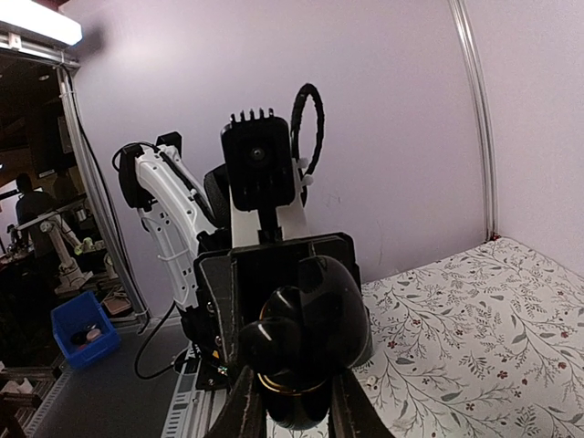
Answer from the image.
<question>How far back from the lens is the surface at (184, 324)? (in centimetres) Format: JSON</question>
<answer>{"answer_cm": 52.1}</answer>
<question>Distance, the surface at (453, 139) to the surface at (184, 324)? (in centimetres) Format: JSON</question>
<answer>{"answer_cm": 76.9}</answer>
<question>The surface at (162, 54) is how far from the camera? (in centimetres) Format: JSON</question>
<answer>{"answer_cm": 61.4}</answer>
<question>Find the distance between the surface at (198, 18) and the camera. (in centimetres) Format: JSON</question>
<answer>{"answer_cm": 59.9}</answer>
